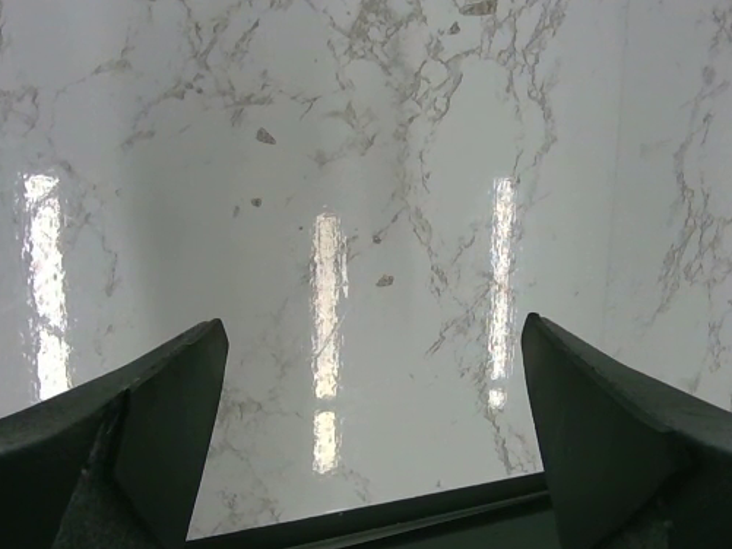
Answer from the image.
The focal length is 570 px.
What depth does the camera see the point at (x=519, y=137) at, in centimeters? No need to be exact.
~35 cm.
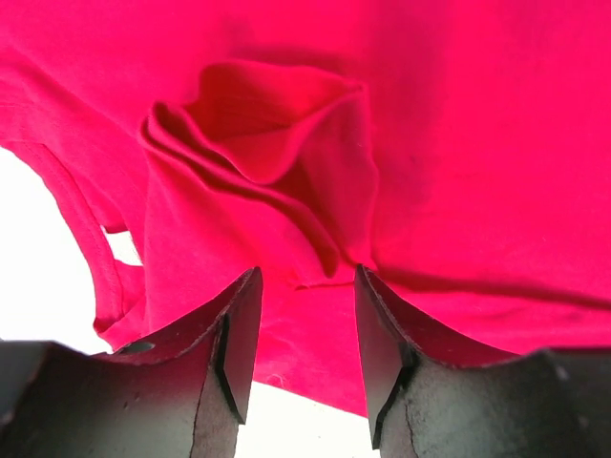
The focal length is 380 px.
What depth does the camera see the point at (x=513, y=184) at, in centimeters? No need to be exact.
~13 cm.
